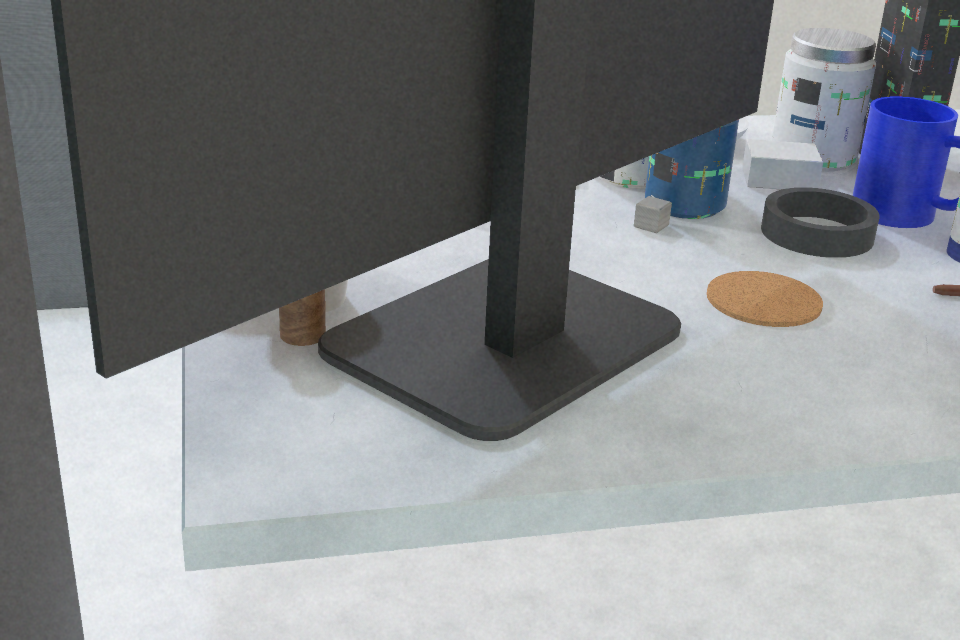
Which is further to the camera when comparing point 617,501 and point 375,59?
point 617,501

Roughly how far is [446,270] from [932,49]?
0.501m

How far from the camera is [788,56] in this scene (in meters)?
1.154

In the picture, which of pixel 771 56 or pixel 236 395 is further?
pixel 771 56

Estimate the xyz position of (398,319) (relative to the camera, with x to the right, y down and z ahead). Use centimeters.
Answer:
(-5.7, 0.0, 84.7)

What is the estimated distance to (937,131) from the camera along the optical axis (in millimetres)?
1017

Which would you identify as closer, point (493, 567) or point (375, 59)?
point (375, 59)

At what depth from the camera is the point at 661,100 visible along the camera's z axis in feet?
2.910

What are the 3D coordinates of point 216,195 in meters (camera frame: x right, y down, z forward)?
(-0.130, -0.062, 0.603)

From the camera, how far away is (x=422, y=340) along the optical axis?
82.2 centimetres

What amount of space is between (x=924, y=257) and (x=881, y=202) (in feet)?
0.241

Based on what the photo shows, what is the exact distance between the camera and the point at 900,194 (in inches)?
41.06

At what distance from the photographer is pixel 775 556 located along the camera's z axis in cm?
176.2

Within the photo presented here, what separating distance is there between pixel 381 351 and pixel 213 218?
22.3cm

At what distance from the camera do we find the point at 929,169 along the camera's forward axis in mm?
1033

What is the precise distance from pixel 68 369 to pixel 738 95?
1.519m

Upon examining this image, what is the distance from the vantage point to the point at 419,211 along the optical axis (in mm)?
724

